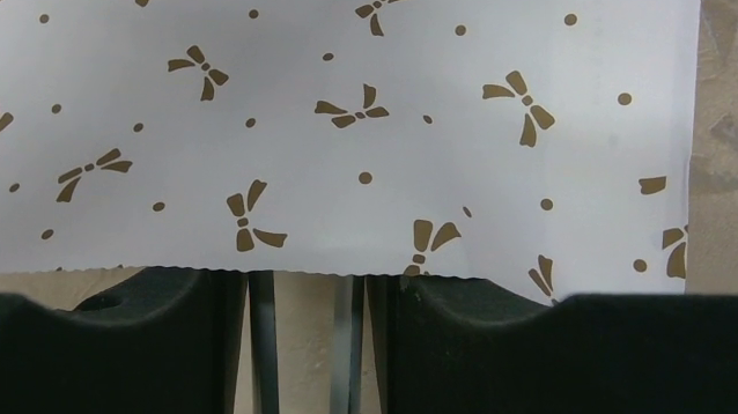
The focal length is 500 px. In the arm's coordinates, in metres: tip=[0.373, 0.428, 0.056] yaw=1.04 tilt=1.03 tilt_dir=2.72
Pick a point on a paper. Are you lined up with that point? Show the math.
Paper: pixel (339, 73)
Where the gripper would land if lowered vertically: (308, 208)
Error right in the picture ≈ 0.015 m
Error up in the picture ≈ 0.030 m
Picture right, in the arm's axes = (cos(yaw), sin(yaw)) = (cos(1.04), sin(1.04)) = (0.506, 0.862)
Picture up, in the arm's axes = (-sin(yaw), cos(yaw)) = (-0.862, 0.506)
Move = error right × picture right + error up × picture up = 0.015 × (0.506, 0.862) + 0.030 × (-0.862, 0.506) = (-0.018, 0.028) m
Target = tip + move = (0.373, 0.428) + (-0.018, 0.028) = (0.355, 0.456) m
Distance to move = √((-0.018)² + 0.028²) = 0.033 m
Lined up (within 0.02 m)? 0.033 ≥ 0.02, so no
